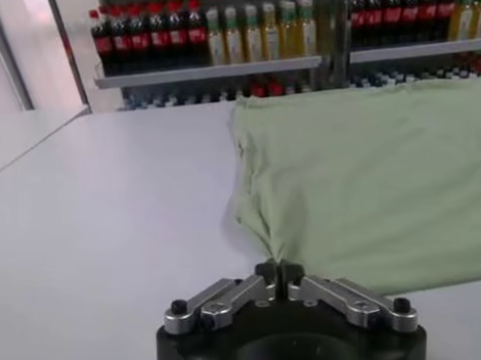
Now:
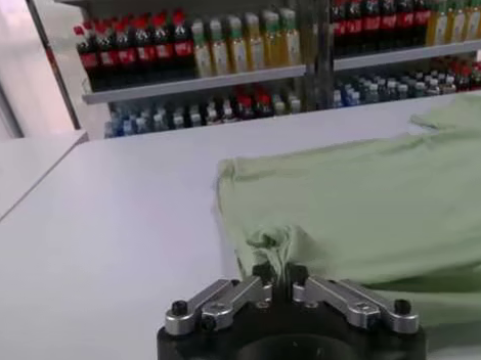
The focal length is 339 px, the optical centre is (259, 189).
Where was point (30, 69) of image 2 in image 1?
[47, 55]
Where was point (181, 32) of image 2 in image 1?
[196, 18]
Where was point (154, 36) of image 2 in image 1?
[168, 21]
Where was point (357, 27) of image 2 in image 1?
[377, 18]
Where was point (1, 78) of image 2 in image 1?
[19, 63]
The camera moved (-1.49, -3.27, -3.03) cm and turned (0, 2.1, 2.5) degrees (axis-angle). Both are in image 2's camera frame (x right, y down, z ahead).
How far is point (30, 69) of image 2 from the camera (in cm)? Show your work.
Same point in image 1: (47, 55)
Lens distortion: small
Without the rotation = (47, 55) rotated by (0, -2.1, -2.5) degrees = (23, 62)
Disparity in x = 23 - 30 = -7 px, too small to triangulate
Depth by eye: about 190.3 cm
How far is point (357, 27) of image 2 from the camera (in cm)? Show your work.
Same point in image 1: (377, 18)
Lens distortion: small
Without the rotation = (377, 18) rotated by (0, -2.1, -2.5) degrees = (356, 15)
Disparity in y = 15 - 27 = -12 px
Pixels from centre = 15 - 189 = -174 px
Depth = (focal length * move down - pixels from centre * move ahead) / disparity = (339 * (-3.27) - (-174) * (-3.03)) / (-12) = (-1108.53 - 527.22) / (-12) = -1635.75 / (-12) = 136.3 cm
